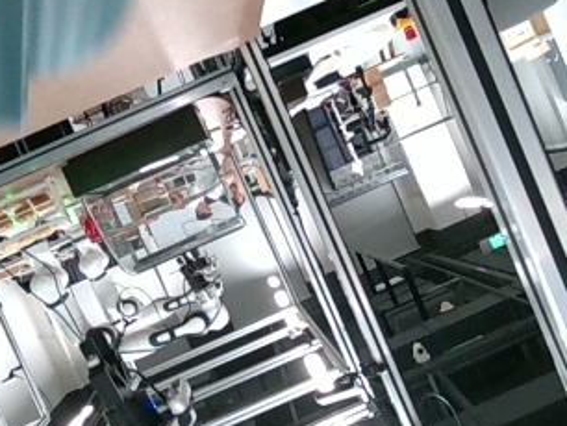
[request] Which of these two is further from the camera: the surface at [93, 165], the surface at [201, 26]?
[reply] the surface at [93, 165]
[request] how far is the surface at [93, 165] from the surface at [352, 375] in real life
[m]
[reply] about 1.09 m
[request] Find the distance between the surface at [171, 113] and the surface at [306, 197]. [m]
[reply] about 0.81 m
